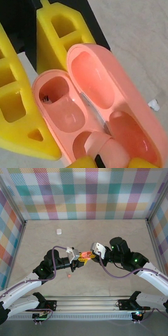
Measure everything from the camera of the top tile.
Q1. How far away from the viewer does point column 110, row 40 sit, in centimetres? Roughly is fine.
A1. 53

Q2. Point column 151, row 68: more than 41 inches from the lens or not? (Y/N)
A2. N.

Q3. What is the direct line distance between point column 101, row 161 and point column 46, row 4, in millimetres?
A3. 71

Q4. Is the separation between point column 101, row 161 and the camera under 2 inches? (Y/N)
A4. N.

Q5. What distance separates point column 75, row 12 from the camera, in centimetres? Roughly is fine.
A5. 11

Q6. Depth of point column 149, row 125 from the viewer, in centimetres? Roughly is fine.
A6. 9

